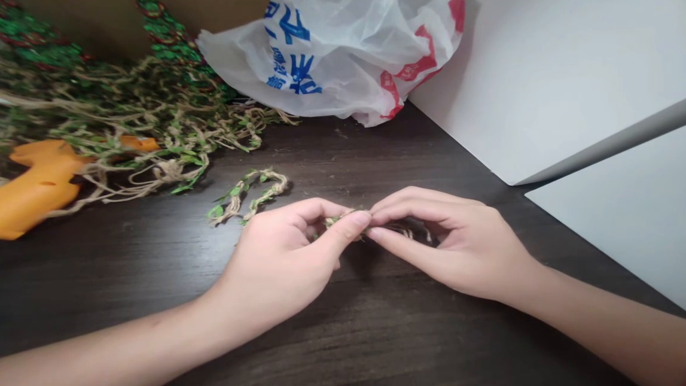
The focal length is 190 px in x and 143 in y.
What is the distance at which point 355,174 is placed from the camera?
0.843 ft

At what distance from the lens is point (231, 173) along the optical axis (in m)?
0.244

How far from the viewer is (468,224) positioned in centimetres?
12.3

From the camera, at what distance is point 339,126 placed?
0.323 metres

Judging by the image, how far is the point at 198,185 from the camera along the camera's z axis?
0.751ft

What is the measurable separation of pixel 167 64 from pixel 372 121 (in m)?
0.314

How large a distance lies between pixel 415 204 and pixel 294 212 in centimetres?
9.0

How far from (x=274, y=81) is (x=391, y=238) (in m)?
0.279

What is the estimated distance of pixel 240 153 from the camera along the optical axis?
0.884ft

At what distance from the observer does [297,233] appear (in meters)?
0.130

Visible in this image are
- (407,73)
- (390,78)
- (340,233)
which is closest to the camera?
(340,233)

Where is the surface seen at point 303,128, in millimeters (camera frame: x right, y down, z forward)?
(-66, -139, 314)

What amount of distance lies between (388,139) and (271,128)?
0.631 feet

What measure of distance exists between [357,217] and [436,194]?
0.070 meters

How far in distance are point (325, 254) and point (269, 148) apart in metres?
0.231

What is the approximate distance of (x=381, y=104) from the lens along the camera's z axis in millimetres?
277

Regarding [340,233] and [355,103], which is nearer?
[340,233]

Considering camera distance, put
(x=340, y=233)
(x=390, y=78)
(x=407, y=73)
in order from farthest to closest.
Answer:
1. (x=390, y=78)
2. (x=407, y=73)
3. (x=340, y=233)

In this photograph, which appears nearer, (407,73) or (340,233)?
(340,233)

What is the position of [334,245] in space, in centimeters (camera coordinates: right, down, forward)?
(-0.6, 4.7, 12.9)

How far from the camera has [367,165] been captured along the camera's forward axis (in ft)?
0.880

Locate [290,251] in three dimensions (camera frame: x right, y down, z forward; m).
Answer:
(-0.032, 0.048, 0.117)
